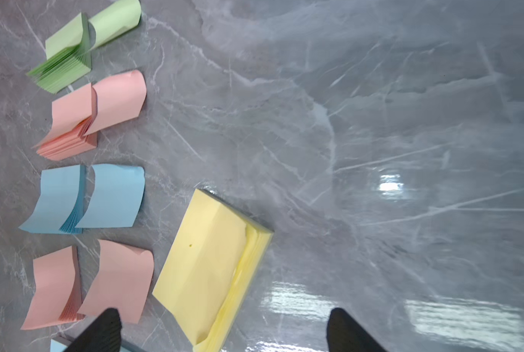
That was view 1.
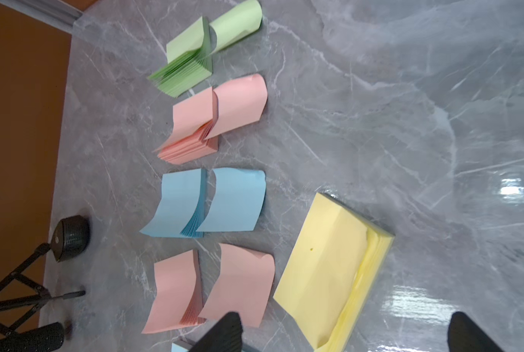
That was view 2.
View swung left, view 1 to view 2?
yes

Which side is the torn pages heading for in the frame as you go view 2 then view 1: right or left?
left

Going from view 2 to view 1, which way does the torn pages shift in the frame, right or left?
left

